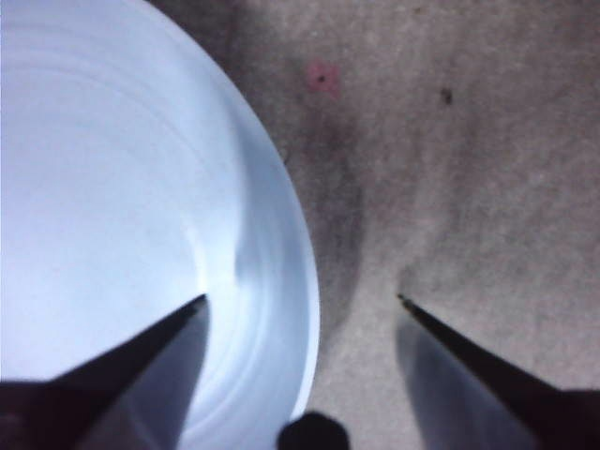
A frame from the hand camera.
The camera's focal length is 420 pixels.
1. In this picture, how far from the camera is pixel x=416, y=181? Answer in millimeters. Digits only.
134
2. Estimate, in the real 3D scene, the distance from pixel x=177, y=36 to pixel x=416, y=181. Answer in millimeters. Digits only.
86
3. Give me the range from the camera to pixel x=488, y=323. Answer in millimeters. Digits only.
142
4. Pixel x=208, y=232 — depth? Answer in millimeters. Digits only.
149
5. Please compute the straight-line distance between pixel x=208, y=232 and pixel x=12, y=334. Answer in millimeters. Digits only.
99
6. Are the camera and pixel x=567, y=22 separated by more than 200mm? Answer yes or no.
No.
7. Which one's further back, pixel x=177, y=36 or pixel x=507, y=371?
pixel x=177, y=36
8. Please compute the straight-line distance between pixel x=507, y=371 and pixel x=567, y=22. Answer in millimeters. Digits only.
96
